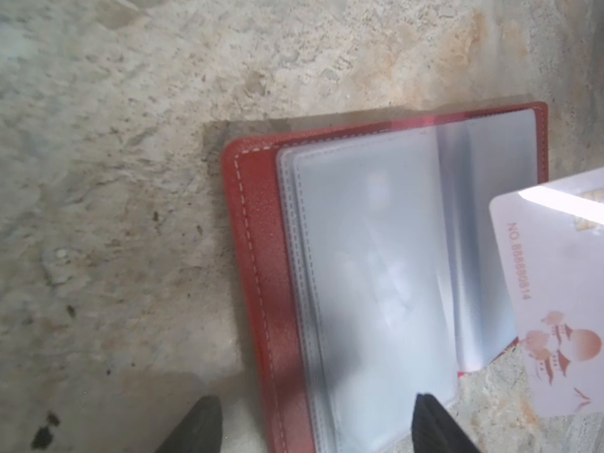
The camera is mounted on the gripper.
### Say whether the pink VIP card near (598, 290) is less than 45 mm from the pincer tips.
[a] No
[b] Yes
a

